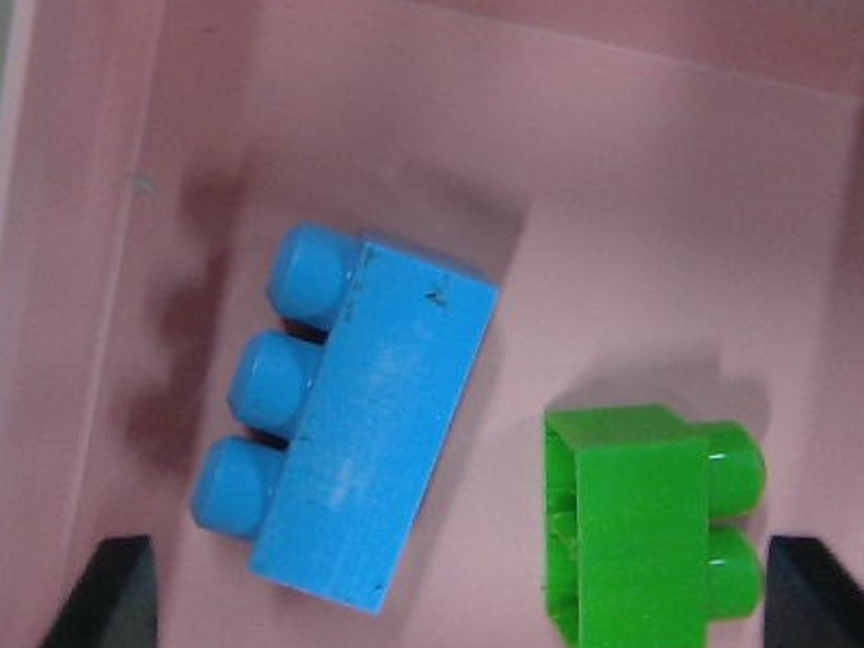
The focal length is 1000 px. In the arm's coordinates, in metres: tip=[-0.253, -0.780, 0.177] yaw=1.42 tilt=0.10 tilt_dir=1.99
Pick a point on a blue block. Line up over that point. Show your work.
Blue block: pixel (357, 407)
Going straight down, the gripper lands at: (403, 373)
Gap right in the image ≈ -0.013 m
Gap up in the image ≈ -0.009 m
Image right, in the arm's axes = (cos(yaw), sin(yaw)) = (cos(1.42), sin(1.42)) = (0.150, 0.989)
Image up, in the arm's axes = (-sin(yaw), cos(yaw)) = (-0.989, 0.150)
Move = gap right × image right + gap up × image up = -0.013 × (0.150, 0.989) + (-0.009) × (-0.989, 0.150) = (0.007, -0.014) m
New position = tip + move = (-0.253, -0.780) + (0.007, -0.014) = (-0.246, -0.794) m
Distance to move = √(0.007² + (-0.014)²) = 0.016 m
Lined up to begin with (within 0.02 m)? 0.016 < 0.02, so yes
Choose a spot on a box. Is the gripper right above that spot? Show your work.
Box: pixel (761, 191)
Going straight down, the gripper lands at: (403, 373)
Gap right in the image ≈ 0.119 m
Gap up in the image ≈ 0.045 m
Image right, in the arm's axes = (cos(yaw), sin(yaw)) = (cos(1.42), sin(1.42)) = (0.150, 0.989)
Image up, in the arm's axes = (-sin(yaw), cos(yaw)) = (-0.989, 0.150)
Move = gap right × image right + gap up × image up = 0.119 × (0.150, 0.989) + 0.045 × (-0.989, 0.150) = (-0.027, 0.124) m
New position = tip + move = (-0.253, -0.780) + (-0.027, 0.124) = (-0.280, -0.656) m
Distance to move = √((-0.027)² + 0.124²) = 0.127 m
Lined up (within 0.02 m)? 0.127 ≥ 0.02, so no
